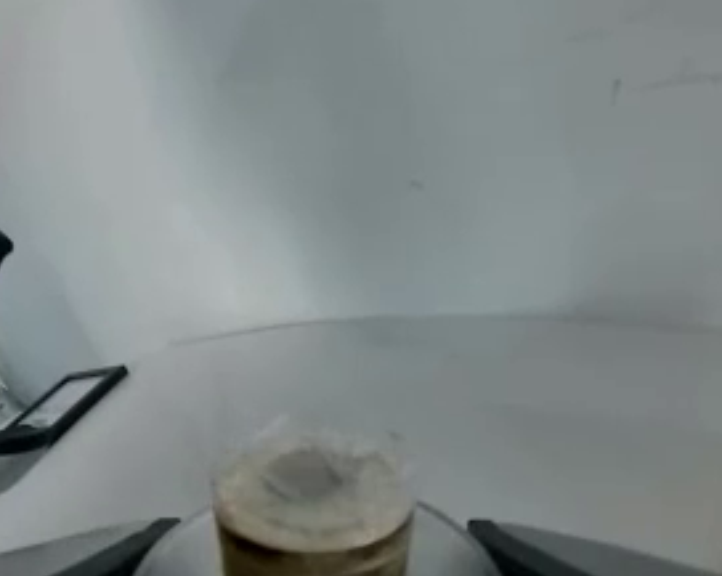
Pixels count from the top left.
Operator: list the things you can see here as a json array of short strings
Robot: ["brown cylindrical object with a pale top", "pale surface with a curved edge", "whitish-grey wall", "black-framed object", "dark gripper parts"]
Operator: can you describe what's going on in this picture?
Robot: a blurry close-up shows a brown cylindrical object with a pale, cloudy top at the bottom of the frame, with dark gripper parts on either side. behind it is a smooth pale surface with a curved edge, and a whitish-grey wall with a few faint marks. a black-framed object pokes in at the left.
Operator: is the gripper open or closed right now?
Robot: it's hard to tell, since only bits of the gripper show at the bottom edge and the brown cylinder is in front of the space between them.
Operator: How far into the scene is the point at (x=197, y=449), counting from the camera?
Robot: 11.3 inches
